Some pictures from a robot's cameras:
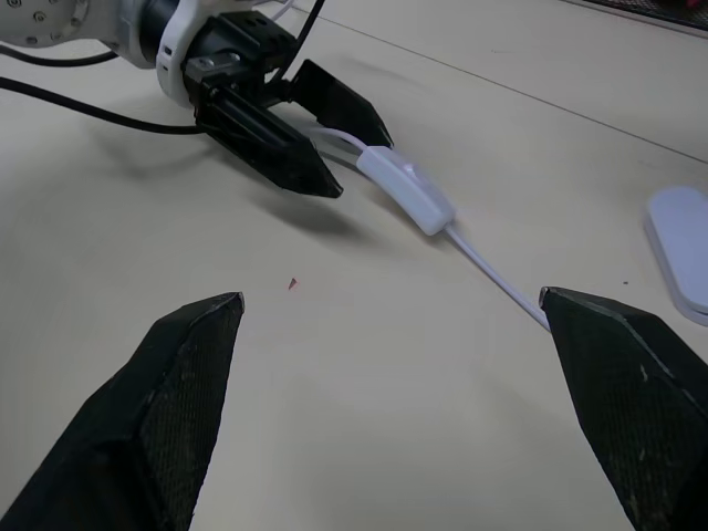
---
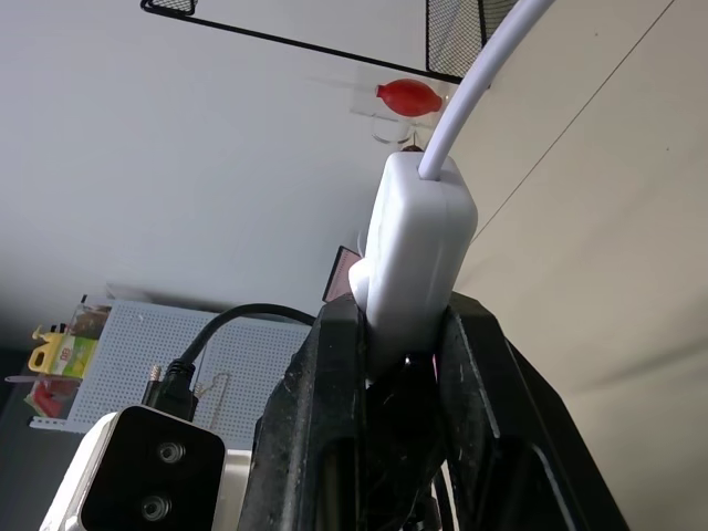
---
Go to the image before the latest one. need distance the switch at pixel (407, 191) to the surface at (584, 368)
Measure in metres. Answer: My estimate is 0.156 m.
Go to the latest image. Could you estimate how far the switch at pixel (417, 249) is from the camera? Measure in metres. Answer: I'd say 0.070 m.
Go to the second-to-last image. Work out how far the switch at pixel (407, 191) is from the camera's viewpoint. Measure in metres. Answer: 0.228 m or so.
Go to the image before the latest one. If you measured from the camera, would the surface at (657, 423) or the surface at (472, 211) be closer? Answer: Going with the surface at (657, 423).
